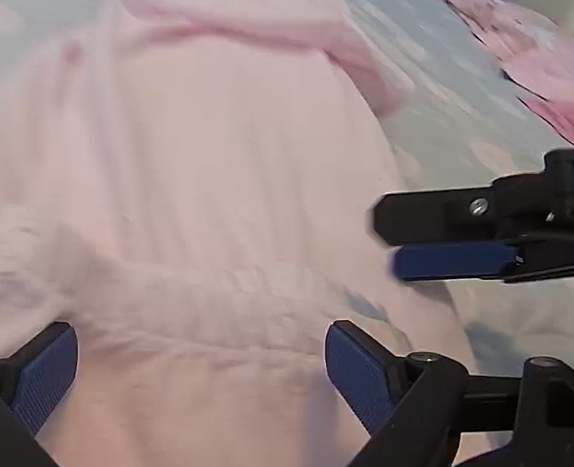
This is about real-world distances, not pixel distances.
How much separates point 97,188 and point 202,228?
0.054 meters

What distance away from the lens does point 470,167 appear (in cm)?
49.9

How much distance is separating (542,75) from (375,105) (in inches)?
28.25

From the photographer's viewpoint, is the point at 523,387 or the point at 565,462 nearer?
the point at 565,462

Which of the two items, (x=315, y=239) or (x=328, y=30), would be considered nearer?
(x=315, y=239)

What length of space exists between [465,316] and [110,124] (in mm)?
233

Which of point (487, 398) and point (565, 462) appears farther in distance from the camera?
point (487, 398)

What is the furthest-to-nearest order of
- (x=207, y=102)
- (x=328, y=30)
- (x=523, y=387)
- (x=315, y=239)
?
(x=328, y=30)
(x=207, y=102)
(x=315, y=239)
(x=523, y=387)

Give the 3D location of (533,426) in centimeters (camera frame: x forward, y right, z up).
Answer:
(7.4, 3.8, -3.0)

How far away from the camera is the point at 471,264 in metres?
0.231

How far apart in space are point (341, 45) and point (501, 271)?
252 mm

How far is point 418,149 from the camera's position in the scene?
479mm

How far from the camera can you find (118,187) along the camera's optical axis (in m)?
0.251

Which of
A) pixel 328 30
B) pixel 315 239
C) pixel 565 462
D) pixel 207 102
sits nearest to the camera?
pixel 565 462

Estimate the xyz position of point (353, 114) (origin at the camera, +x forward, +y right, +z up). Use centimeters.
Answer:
(37.1, 4.7, 8.1)

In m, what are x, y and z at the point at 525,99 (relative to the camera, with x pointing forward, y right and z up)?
(0.864, 0.417, 0.221)

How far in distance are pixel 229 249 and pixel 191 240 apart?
0.018 m

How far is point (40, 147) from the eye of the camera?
25.9 centimetres

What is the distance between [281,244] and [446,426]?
185 mm

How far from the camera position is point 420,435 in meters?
0.077

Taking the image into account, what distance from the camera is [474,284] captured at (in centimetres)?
34.7

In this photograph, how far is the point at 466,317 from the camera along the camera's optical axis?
316 millimetres

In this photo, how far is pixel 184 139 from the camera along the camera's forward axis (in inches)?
11.73
